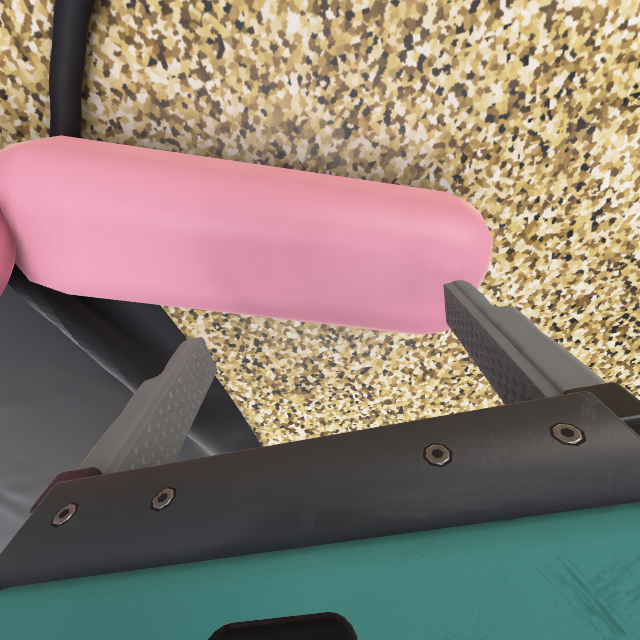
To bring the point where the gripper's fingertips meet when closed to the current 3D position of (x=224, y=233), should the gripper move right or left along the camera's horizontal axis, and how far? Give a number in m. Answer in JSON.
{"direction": "left", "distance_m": 0.051}

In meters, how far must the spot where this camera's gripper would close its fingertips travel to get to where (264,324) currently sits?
0.146

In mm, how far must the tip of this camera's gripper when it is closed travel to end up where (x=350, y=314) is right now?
51

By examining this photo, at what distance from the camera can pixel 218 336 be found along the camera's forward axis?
0.296 m

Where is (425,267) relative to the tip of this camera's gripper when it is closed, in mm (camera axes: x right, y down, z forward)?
(56, -33, 27)

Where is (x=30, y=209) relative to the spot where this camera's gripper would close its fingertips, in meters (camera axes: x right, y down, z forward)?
(-0.146, -0.060, 0.013)

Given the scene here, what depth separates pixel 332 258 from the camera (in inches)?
6.97

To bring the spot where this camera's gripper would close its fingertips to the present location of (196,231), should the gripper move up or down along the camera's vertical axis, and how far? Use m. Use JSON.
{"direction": "up", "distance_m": 0.050}

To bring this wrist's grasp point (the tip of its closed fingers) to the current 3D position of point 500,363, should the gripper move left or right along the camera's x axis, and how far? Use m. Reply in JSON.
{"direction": "right", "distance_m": 0.053}

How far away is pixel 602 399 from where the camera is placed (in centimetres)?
7.0

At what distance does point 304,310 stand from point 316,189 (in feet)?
0.225

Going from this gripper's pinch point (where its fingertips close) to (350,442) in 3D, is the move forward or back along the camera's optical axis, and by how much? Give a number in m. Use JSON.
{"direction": "back", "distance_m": 0.090}

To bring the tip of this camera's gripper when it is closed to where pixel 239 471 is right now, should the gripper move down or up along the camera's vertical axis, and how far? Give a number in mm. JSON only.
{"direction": "down", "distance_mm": 24}

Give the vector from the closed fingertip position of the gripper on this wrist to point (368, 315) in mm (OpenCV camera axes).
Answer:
(28, -7, 48)

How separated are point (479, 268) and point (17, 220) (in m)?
0.245

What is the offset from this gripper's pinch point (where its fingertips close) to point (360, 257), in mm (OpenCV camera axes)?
(21, -38, 24)

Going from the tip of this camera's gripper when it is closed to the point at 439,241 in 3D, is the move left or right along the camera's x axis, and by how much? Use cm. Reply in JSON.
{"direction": "right", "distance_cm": 6.2}

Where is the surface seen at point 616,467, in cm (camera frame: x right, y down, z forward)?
(4.2, 2.1, 4.7)

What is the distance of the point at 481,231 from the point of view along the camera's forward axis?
7.10 inches

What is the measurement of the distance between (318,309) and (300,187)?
0.069 meters
